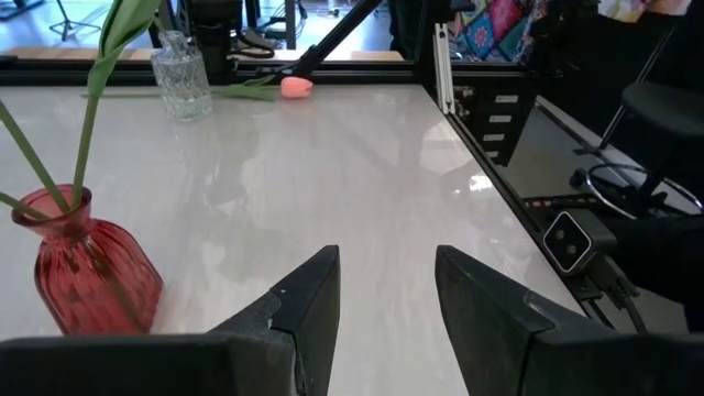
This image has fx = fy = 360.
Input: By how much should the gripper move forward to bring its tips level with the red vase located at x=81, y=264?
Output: The approach-axis offset between the TCP and the red vase located at x=81, y=264 is 9.4 cm.
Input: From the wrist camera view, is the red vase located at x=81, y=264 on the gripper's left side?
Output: Yes
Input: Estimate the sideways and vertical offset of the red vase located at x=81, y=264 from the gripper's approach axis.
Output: To center the red vase located at x=81, y=264 on the tool axis, the gripper moves 17.9 cm left and 5.6 cm down.
